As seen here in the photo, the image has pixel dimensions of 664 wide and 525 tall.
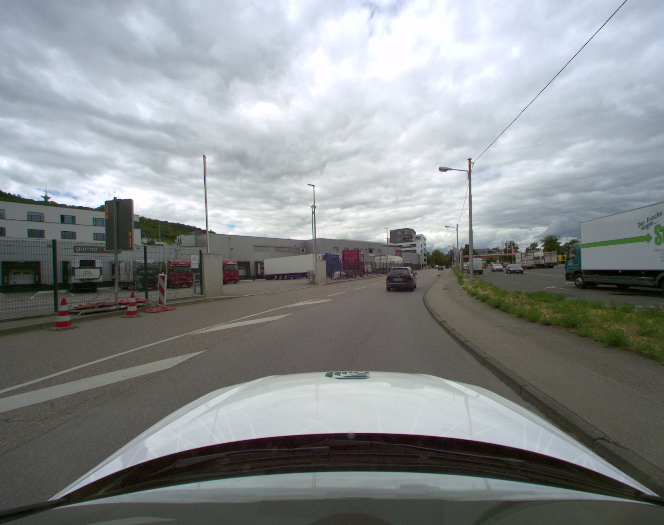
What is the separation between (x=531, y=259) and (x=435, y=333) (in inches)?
2827

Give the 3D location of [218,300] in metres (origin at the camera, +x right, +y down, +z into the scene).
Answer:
(-5.21, 1.73, 12.69)

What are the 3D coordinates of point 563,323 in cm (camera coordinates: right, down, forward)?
(485, 125, 543)

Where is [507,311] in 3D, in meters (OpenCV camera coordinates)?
(5.14, 1.43, 7.69)

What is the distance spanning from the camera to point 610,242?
12.4 m

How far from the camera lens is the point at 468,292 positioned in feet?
42.5

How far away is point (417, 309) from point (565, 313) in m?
4.46

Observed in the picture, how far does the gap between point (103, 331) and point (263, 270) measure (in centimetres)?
5692

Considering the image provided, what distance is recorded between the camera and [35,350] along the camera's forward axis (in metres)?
5.16

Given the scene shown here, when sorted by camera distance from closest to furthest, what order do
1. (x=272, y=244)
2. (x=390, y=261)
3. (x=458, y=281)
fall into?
1. (x=458, y=281)
2. (x=390, y=261)
3. (x=272, y=244)

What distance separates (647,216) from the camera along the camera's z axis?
10.5 meters

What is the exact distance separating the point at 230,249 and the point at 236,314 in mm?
54868

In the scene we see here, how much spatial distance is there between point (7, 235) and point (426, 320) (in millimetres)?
86532

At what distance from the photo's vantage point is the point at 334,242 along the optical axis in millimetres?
75011

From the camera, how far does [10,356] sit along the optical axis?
4.85 meters

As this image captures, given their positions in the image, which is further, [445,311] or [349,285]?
[349,285]

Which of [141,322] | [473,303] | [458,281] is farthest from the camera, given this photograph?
[458,281]

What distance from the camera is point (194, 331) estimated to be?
264 inches

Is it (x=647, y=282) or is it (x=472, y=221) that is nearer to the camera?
(x=647, y=282)

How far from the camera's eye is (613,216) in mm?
12176

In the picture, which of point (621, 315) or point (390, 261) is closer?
point (621, 315)

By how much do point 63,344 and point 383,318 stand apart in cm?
726

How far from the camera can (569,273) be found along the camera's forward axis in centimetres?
1593
